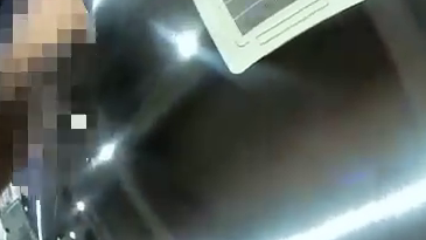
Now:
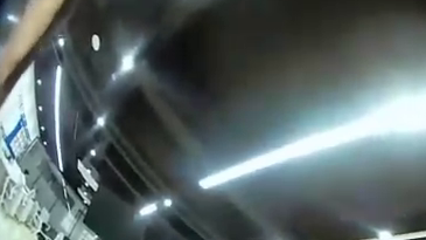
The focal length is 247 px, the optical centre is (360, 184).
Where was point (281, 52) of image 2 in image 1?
[253, 154]
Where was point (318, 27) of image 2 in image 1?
[286, 128]
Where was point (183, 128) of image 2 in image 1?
[162, 225]
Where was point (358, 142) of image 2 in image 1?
[336, 239]
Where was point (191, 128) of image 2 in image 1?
[170, 226]
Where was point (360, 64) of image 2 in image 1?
[329, 163]
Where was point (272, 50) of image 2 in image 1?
[244, 152]
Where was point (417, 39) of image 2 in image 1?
[380, 131]
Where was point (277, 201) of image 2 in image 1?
out of view
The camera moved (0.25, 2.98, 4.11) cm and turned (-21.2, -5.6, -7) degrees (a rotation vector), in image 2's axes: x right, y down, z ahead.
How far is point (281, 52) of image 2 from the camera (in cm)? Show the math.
In image 1: (253, 154)
Lens distortion: too large to triangulate
Depth ≈ 170.3 cm
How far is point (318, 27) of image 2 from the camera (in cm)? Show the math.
In image 1: (286, 128)
Lens distortion: too large to triangulate
Depth ≈ 154.2 cm
